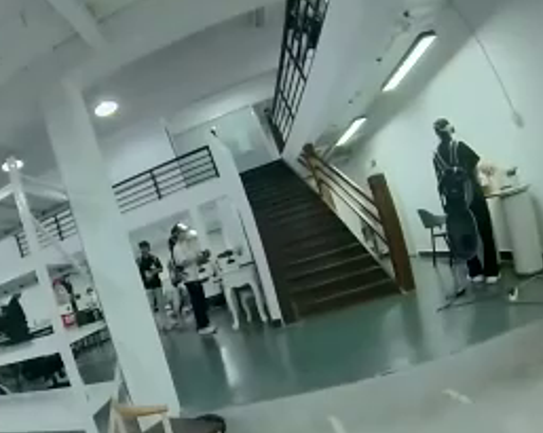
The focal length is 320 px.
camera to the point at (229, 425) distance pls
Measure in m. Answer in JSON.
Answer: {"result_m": 1.67}
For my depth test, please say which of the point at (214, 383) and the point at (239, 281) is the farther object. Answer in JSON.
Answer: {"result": "point at (239, 281)"}
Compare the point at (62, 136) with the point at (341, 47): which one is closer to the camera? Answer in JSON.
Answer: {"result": "point at (62, 136)"}
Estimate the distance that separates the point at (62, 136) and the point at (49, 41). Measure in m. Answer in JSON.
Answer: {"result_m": 0.65}
